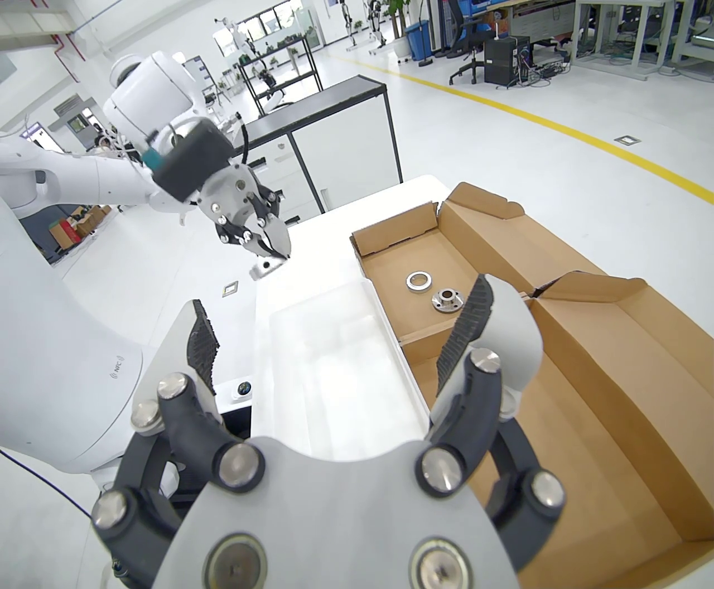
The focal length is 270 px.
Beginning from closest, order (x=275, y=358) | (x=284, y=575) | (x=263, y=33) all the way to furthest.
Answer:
(x=284, y=575) → (x=275, y=358) → (x=263, y=33)

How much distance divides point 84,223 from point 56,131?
293.0 centimetres

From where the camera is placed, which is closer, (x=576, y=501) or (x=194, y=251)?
(x=576, y=501)

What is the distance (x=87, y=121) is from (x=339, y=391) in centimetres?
730.0

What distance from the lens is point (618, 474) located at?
0.900 ft

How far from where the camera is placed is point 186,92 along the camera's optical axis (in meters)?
0.302

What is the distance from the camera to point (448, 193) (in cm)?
74.0

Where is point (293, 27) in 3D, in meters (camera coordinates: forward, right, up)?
(5.117, -0.979, 5.095)

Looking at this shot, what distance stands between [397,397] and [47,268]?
556 millimetres

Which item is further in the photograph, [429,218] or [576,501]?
[429,218]

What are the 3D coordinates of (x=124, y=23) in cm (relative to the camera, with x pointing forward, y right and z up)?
(460.7, -410.8, 492.5)

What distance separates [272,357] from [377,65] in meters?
6.039

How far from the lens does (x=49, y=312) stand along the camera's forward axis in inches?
13.72

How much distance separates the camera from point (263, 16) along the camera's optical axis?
4.886 meters

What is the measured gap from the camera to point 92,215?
156.22 inches

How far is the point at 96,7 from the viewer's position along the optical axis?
4.377 meters

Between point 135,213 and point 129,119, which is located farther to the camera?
point 135,213

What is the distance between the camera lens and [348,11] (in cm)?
515.6

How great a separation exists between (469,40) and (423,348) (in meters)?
4.468

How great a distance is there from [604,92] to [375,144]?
2.777 m

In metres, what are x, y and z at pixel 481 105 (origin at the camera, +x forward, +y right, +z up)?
(2.718, 1.458, 1.880)

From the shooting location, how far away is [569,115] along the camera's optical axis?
6.844 feet

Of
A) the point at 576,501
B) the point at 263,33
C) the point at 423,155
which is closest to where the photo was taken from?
the point at 576,501
